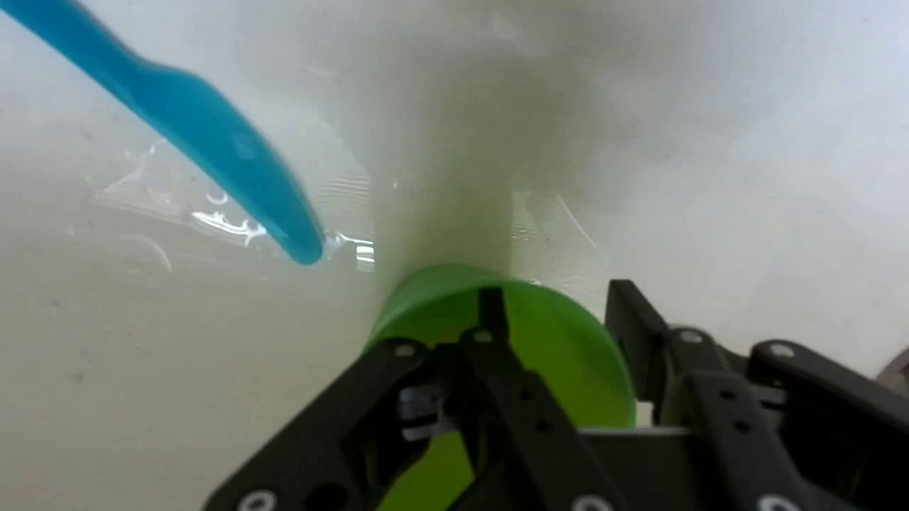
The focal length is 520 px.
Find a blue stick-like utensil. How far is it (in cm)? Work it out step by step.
Location: (207, 135)
Opposite edges: (158, 132), (203, 79)
Size in pixels = sqrt((203 - 158)^2 + (132 - 79)^2) = 70 px
True size: about 2.2 cm
Distance = focal length * true size / size in pixels = 520 * 2.2 / 70 = 16.3 cm
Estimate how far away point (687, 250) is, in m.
0.213
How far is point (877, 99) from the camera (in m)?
0.190
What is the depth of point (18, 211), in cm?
17.9
